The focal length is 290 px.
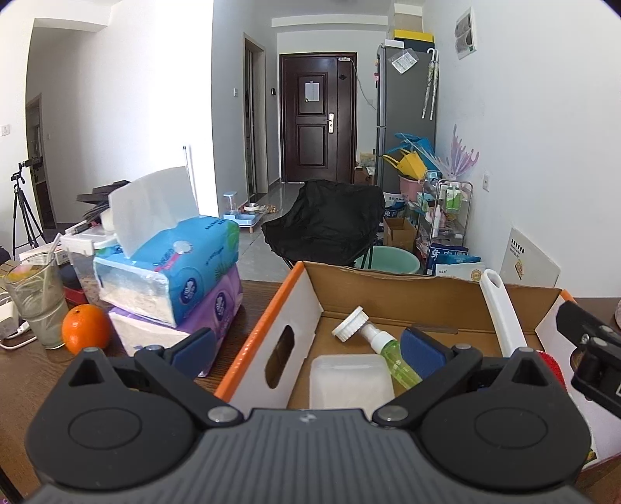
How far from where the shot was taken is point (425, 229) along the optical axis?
6.057 ft

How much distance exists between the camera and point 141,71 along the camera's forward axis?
6.553 ft

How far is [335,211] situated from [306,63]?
11.336 ft

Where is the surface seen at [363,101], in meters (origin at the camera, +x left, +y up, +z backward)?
(-0.810, 2.327, -3.805)

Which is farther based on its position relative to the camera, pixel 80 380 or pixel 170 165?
pixel 170 165

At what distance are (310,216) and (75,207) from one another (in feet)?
10.882

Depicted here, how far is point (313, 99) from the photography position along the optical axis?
3.910 m

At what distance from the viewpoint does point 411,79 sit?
219.3 cm

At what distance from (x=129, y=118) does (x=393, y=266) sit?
2.760 m

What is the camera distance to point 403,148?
92.74 inches

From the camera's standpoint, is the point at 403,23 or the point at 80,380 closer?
the point at 80,380

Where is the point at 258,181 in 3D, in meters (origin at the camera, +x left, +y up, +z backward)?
(0.660, 1.000, -3.643)

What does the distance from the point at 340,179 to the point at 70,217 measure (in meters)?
4.035

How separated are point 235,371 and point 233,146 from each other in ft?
9.652

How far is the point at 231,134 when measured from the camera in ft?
8.698

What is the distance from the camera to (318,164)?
4.344m

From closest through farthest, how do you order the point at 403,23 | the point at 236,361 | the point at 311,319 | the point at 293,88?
the point at 236,361
the point at 311,319
the point at 403,23
the point at 293,88

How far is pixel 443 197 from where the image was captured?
1.609 meters

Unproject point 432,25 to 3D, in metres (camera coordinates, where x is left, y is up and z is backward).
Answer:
(-1.225, 2.319, -1.981)

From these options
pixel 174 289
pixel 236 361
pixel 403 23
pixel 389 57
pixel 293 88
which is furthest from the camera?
pixel 293 88

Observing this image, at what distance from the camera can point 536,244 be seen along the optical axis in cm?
91.6

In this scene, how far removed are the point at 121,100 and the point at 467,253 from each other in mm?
3321

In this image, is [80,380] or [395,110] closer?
[80,380]
